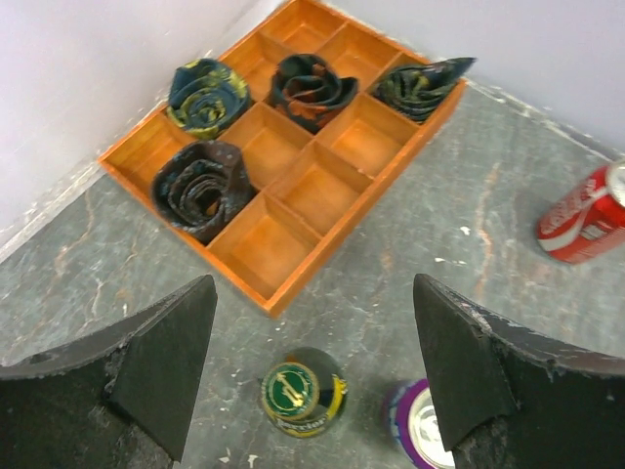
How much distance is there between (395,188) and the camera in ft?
1.453

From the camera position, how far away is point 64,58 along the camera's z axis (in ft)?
1.216

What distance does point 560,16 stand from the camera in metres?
0.420

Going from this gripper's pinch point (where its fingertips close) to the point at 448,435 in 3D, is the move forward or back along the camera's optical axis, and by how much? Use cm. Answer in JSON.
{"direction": "back", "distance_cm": 4.0}

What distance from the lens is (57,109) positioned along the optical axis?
1.286 ft

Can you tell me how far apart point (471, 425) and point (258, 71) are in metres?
0.508

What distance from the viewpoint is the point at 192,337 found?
0.122 metres

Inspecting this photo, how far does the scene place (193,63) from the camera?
0.433m

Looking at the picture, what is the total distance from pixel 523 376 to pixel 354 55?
1.715ft

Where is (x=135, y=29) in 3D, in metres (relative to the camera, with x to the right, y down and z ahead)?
(-0.200, -0.223, 0.412)

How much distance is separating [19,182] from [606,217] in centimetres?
56.5

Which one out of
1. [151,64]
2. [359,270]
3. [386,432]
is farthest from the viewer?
[151,64]

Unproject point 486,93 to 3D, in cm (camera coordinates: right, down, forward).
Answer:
(22.0, -18.4, 49.5)

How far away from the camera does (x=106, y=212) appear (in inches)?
17.45

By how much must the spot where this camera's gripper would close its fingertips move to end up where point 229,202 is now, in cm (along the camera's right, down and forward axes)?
(-8.4, -4.9, 22.1)

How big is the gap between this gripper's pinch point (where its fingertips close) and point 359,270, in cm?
26.2

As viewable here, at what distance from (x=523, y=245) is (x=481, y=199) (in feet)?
0.220

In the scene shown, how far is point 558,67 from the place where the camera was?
0.468m

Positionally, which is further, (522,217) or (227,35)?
(227,35)

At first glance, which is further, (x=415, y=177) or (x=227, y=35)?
(x=227, y=35)

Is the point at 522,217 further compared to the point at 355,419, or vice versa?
the point at 522,217

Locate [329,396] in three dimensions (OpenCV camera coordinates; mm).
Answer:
(7, 104, 243)

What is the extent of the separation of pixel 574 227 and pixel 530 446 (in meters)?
0.345

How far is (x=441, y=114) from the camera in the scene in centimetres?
43.5

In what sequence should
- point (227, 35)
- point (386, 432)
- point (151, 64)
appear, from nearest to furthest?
point (386, 432)
point (151, 64)
point (227, 35)

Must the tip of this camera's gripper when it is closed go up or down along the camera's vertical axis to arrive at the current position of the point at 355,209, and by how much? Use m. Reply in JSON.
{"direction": "up", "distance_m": 0.043}

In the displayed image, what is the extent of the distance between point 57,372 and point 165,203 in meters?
0.343
